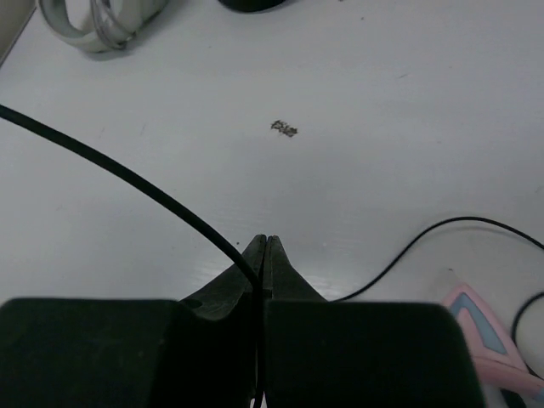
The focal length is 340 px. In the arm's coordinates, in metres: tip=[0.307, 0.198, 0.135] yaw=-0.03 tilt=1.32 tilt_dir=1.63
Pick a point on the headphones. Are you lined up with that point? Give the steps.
Headphones: at (117, 19)
Going straight down, the gripper lands at: (327, 289)
Gap right in the picture ≈ -0.234 m
Gap up in the picture ≈ 0.338 m
Picture right, in the arm's axes = (cos(yaw), sin(yaw)) = (cos(-0.03), sin(-0.03)) = (1.000, -0.030)
Picture up, in the arm's axes = (-sin(yaw), cos(yaw)) = (0.030, 1.000)
Move = gap right * picture right + gap up * picture up = -0.234 * (1.000, -0.030) + 0.338 * (0.030, 1.000) = (-0.224, 0.345) m
Target = tip + move = (0.307, 0.198) + (-0.224, 0.345) = (0.083, 0.543) m
Length of the move = sqrt((-0.224)^2 + 0.345^2) = 0.411 m
Lined up (within 0.02 m)? 0.411 >= 0.02, so no
